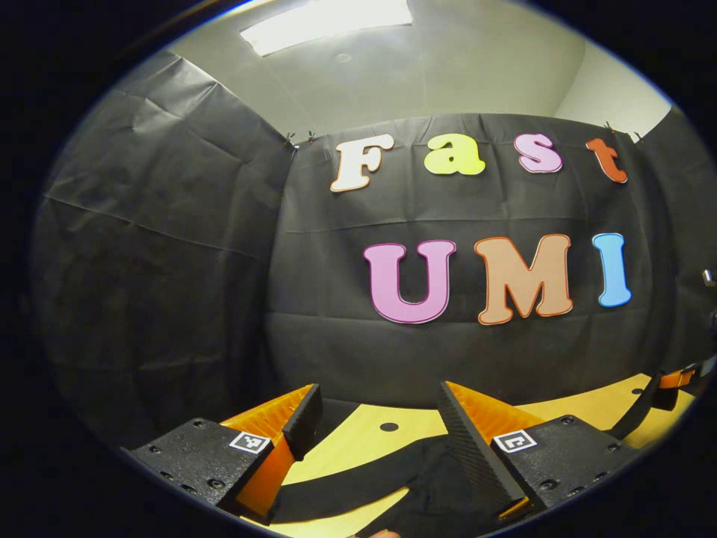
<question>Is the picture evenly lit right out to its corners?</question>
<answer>No, the corners are black because the round fisheye view doesn't reach them.</answer>
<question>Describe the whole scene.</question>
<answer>A fisheye view shows two black and orange gripper fingers, each with a small black and white square marker, above a yellowish surface with black material on it. Behind them, black sheeting hangs like a backdrop with colorful letters spelling "Fast UMI". A bright ceiling light and pale walls are visible above the sheeting.</answer>
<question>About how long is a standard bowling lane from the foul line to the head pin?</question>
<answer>About 60 feet (18 meters)</answer>
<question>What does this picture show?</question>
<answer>It shows a gripper's two black and orange fingers in front of a black backdrop with colorful letters that read "Fast UMI".</answer>
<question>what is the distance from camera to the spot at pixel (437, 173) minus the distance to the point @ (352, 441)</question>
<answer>33.6 cm</answer>
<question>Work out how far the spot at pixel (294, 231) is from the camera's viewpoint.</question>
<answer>98.6 cm</answer>
